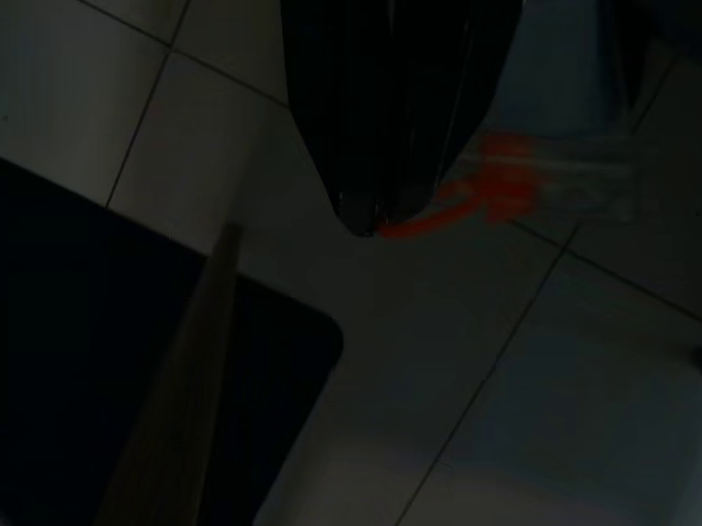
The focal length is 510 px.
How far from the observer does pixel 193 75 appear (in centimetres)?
66.7

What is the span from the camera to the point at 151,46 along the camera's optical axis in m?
0.660

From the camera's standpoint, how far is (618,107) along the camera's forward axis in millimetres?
663

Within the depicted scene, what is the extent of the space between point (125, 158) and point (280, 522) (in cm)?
59.4

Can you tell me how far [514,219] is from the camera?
2.296 feet

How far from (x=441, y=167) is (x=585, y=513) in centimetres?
88.7

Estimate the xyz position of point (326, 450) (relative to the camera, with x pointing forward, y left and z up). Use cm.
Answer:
(75.9, 3.8, -28.5)

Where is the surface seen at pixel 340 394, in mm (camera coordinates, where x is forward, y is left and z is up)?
(745, 17, -195)

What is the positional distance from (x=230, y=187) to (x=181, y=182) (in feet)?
0.225

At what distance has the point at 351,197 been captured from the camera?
0.090 meters

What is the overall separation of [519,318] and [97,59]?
67.0 cm

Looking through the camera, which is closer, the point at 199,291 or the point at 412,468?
the point at 199,291

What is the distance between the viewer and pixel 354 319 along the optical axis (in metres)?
0.728

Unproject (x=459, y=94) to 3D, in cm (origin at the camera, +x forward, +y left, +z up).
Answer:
(7.2, -1.5, 2.3)

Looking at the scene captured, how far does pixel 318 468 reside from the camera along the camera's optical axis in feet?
2.505

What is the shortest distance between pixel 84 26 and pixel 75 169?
0.606 feet

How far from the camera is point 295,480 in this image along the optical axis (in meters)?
0.767

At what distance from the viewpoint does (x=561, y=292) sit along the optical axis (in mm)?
714

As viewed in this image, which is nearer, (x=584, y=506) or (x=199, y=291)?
(x=199, y=291)

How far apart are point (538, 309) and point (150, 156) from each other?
576 millimetres
